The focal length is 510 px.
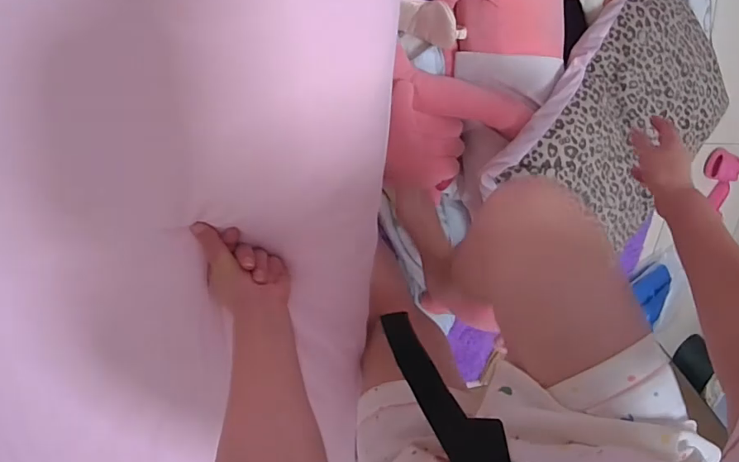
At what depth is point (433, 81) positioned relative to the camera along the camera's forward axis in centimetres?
93.5

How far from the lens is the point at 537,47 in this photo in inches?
34.41

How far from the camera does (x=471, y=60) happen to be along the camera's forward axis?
3.025 feet

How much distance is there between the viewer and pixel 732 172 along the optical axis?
1.599 m

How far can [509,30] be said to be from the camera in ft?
2.765

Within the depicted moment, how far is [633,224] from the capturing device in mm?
957

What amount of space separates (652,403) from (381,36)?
0.444 metres

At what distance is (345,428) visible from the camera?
0.712 m

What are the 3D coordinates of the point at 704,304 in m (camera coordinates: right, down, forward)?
(0.304, 0.080, 0.390)

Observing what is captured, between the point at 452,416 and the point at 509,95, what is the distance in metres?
0.658

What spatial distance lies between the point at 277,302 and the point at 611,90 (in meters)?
0.758

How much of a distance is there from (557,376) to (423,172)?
2.012 feet

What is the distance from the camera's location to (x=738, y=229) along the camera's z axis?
6.880 feet

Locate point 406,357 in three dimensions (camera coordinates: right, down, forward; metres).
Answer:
(0.036, 0.127, 0.498)

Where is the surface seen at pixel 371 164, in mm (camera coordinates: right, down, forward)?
(3, -74, 563)

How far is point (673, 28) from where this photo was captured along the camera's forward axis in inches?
33.60

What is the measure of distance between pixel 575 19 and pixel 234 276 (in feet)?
2.895

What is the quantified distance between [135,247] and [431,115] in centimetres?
62.5
